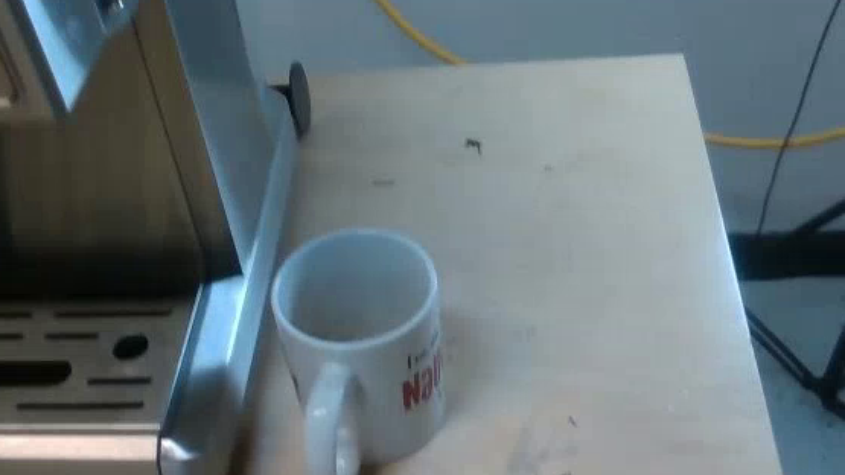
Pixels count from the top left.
The real width of the mug at (363, 355) is roughly 8 centimetres.
Out of the mug at (363, 355) and the wooden table at (570, 280), closest to the camera is the mug.
The physical length of the mug at (363, 355) comes to roughly 13 centimetres.
The depth of the drip tray at (38, 372) is 49 centimetres.
As far as I can tell, the espresso machine at (227, 311) is 51 centimetres from the camera.
